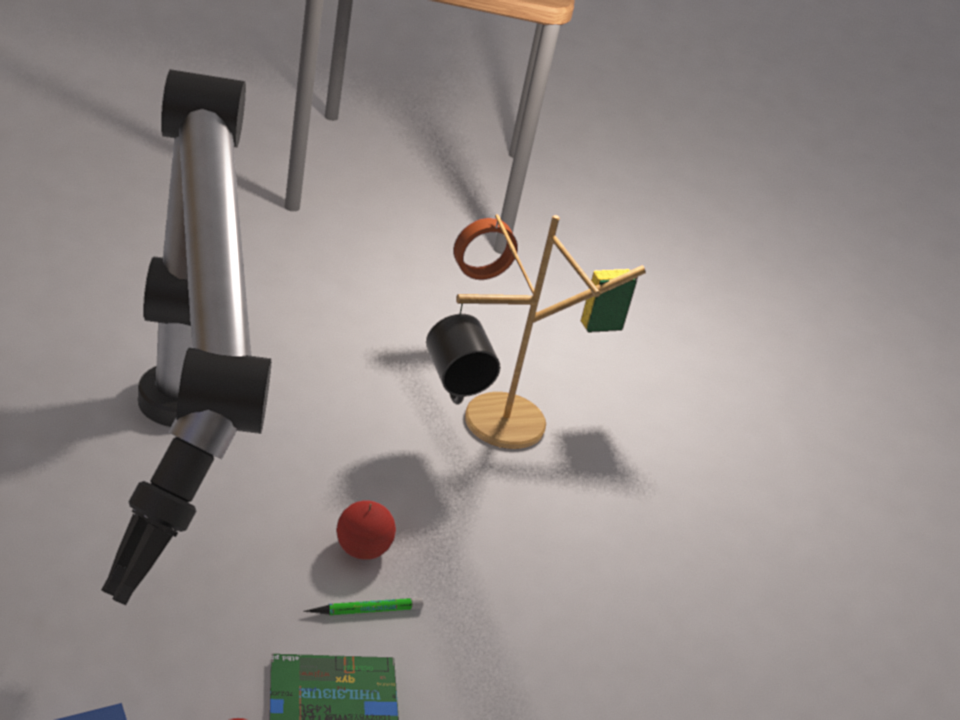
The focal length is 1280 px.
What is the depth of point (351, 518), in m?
1.587
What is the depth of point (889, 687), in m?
1.608
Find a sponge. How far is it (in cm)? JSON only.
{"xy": [608, 303], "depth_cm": 181.4}
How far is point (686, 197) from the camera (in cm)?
258.7
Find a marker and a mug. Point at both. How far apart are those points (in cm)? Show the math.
Marker: at (368, 606), depth ≈ 154.3 cm
Mug: at (468, 367), depth ≈ 176.9 cm
Offset across the image ≈ 31.1 cm
Depth offset = 176.9 − 154.3 = 22.6 cm
Total distance = √(offset across the image² + depth offset²) = √(31.1² + 22.6²) = 38.4 cm
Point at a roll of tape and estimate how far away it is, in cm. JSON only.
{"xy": [472, 234], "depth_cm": 187.1}
